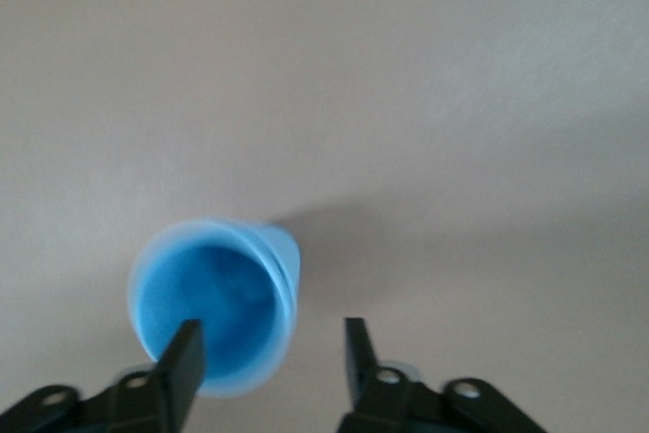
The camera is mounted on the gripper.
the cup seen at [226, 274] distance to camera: 12 inches
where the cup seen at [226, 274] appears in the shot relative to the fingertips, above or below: above
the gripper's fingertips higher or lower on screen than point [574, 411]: higher
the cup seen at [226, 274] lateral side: left
